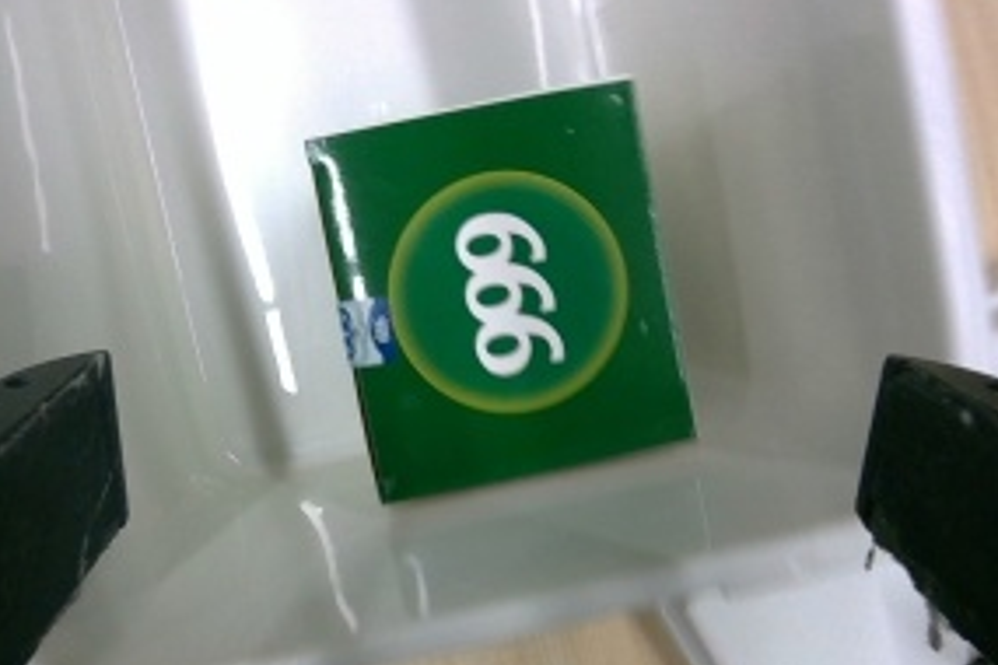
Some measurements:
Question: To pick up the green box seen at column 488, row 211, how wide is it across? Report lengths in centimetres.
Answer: about 6.9 centimeters

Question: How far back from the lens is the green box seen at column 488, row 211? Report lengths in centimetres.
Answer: about 16.1 centimeters

